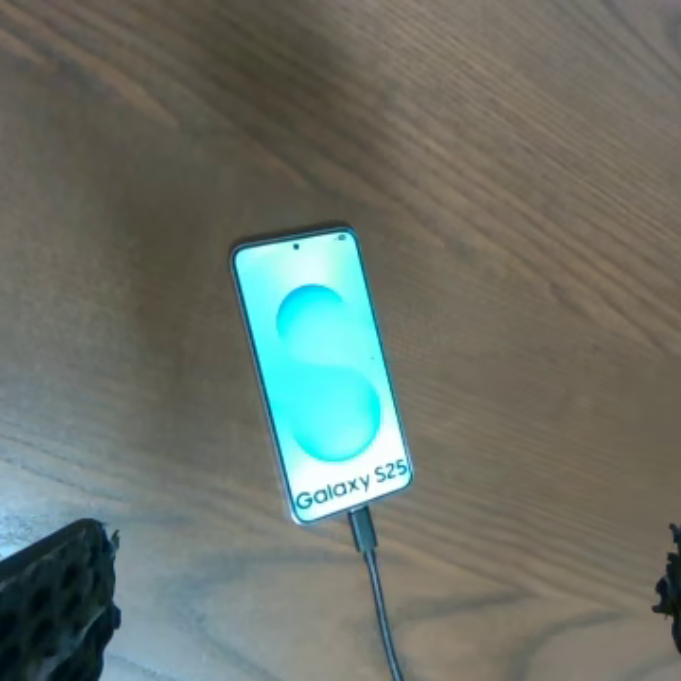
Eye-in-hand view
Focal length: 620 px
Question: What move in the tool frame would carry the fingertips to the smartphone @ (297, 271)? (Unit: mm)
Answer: left: 47, then down: 35, then forward: 231

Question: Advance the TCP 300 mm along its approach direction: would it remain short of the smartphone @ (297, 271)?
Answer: No.

